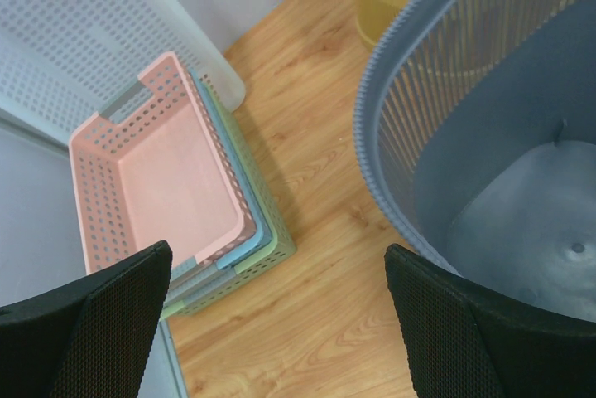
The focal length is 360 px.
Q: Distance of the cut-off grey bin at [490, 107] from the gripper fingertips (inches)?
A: around 8.8 inches
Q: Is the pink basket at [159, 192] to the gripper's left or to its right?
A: left
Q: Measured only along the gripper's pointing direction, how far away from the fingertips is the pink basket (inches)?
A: around 10.3 inches
